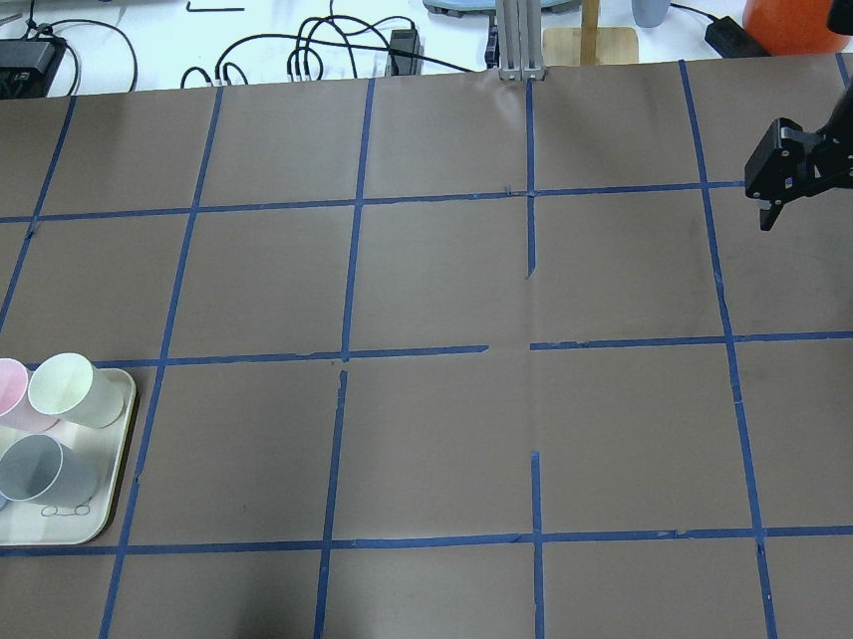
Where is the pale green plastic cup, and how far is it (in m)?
(68, 385), 0.850 m
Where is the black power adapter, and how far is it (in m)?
(728, 38), 1.156 m
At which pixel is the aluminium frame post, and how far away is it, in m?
(520, 22), 0.971 m
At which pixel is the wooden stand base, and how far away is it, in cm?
(588, 43), 113.9 cm
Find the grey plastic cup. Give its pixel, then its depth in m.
(32, 467), 0.803 m
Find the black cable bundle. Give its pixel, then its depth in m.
(399, 42), 1.212 m
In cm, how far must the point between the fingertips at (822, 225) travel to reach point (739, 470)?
33.5
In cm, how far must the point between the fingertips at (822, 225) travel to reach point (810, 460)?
33.9
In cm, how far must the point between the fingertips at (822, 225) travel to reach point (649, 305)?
34.0
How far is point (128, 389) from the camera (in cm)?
88.2
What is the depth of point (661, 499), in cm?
79.6
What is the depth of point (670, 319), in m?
0.891
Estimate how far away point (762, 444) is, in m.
0.816
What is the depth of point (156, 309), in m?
0.941
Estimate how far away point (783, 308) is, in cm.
88.9
